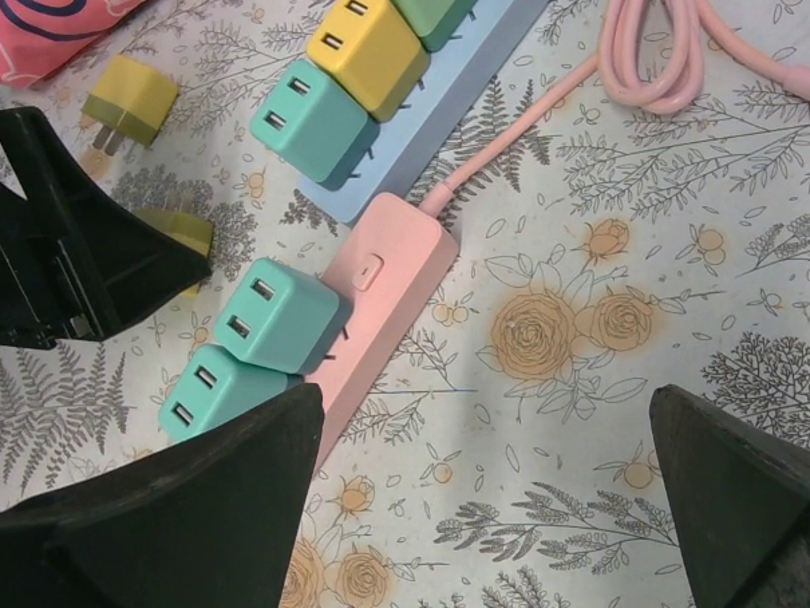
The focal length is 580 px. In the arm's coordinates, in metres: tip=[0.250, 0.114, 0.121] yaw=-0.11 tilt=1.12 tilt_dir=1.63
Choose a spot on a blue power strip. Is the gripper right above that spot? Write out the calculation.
Blue power strip: at (493, 30)
Going straight down, the gripper lands at: (574, 423)
Offset right in the image ≈ -0.028 m
Offset up in the image ≈ 0.189 m
Image right, in the arm's axes = (cos(yaw), sin(yaw)) = (cos(-0.11), sin(-0.11)) = (0.994, -0.110)
Image up, in the arm's axes = (-sin(yaw), cos(yaw)) = (0.110, 0.994)
Move = offset right · image right + offset up · image up = -0.028 · (0.994, -0.110) + 0.189 · (0.110, 0.994) = (-0.007, 0.191) m
Goal = tip + move = (0.250, 0.114) + (-0.007, 0.191) = (0.243, 0.305) m
Distance to move = √((-0.007)² + 0.191²) = 0.191 m
Lined up (within 0.02 m)? 0.191 ≥ 0.02, so no
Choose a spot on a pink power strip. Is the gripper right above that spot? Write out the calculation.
Pink power strip: at (386, 271)
Going straight down, the gripper lands at: (574, 423)
Offset right in the image ≈ -0.079 m
Offset up in the image ≈ 0.071 m
Image right, in the arm's axes = (cos(yaw), sin(yaw)) = (cos(-0.11), sin(-0.11)) = (0.994, -0.110)
Image up, in the arm's axes = (-sin(yaw), cos(yaw)) = (0.110, 0.994)
Move = offset right · image right + offset up · image up = -0.079 · (0.994, -0.110) + 0.071 · (0.110, 0.994) = (-0.071, 0.079) m
Goal = tip + move = (0.250, 0.114) + (-0.071, 0.079) = (0.179, 0.193) m
Distance to move = √((-0.071)² + 0.079²) = 0.106 m
Lined up (within 0.02 m)? 0.106 ≥ 0.02, so no
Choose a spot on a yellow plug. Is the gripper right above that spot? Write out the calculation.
Yellow plug: at (134, 93)
Going straight down, the gripper lands at: (574, 423)
Offset right in the image ≈ -0.260 m
Offset up in the image ≈ 0.205 m
Image right, in the arm's axes = (cos(yaw), sin(yaw)) = (cos(-0.11), sin(-0.11)) = (0.994, -0.110)
Image up, in the arm's axes = (-sin(yaw), cos(yaw)) = (0.110, 0.994)
Move = offset right · image right + offset up · image up = -0.260 · (0.994, -0.110) + 0.205 · (0.110, 0.994) = (-0.236, 0.232) m
Goal = tip + move = (0.250, 0.114) + (-0.236, 0.232) = (0.014, 0.346) m
Distance to move = √((-0.236)² + 0.232²) = 0.331 m
Lined up (within 0.02 m)? 0.331 ≥ 0.02, so no
